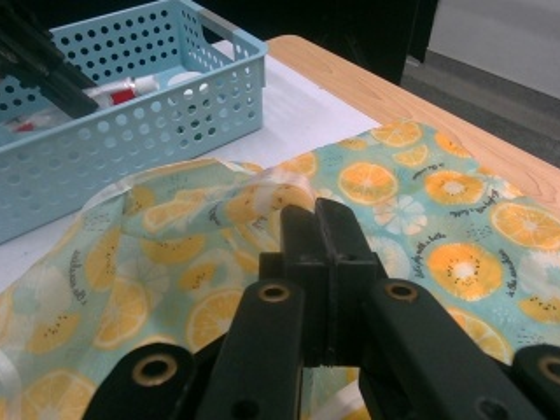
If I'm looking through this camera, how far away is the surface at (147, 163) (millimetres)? 338
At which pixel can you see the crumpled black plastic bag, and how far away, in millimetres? Not in the image
